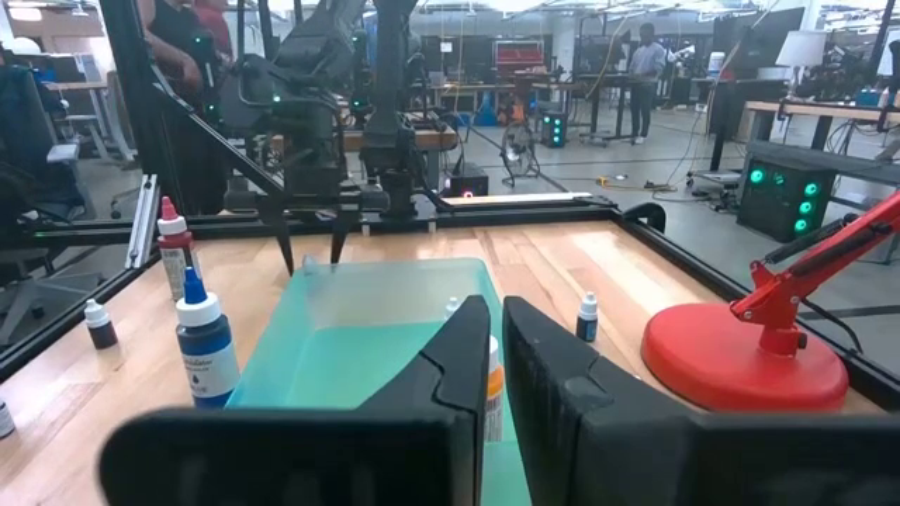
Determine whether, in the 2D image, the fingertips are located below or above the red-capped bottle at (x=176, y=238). Below.
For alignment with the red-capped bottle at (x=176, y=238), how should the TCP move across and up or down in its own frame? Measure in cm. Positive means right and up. [-23.6, -6.3]
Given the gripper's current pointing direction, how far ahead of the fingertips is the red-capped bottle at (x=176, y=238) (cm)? 25.6
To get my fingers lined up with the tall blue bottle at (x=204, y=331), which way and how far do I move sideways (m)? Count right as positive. -0.163
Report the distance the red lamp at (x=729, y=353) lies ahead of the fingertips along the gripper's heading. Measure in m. 0.226
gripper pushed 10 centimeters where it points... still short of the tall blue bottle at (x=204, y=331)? Yep.
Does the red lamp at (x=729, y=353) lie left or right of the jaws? right
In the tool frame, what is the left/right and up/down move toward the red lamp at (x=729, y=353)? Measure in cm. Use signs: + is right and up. [21.9, -15.2]
